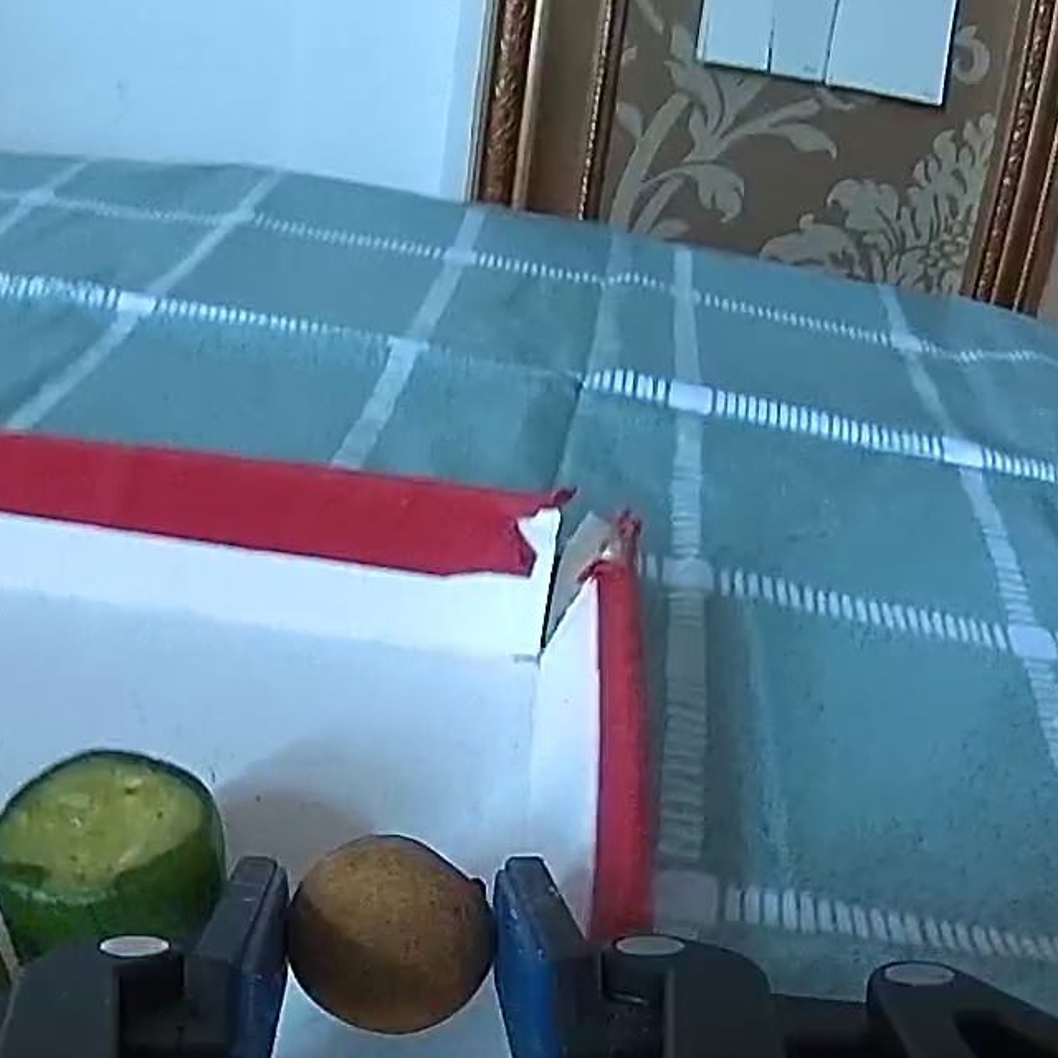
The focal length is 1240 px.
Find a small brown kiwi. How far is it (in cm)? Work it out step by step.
Location: (386, 921)
Opposite edges: (330, 1012), (445, 860)
Span in the image = sqrt((445 - 330)^2 + (1012 - 860)^2) = 191 px
Real span ≈ 2.1 cm
Distance from the camera = focal length * real span / span in the image = 1240 * 2.1 / 191 = 13.6 cm
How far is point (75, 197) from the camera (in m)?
0.49
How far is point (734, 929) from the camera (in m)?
0.19
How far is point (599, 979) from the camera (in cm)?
9.8
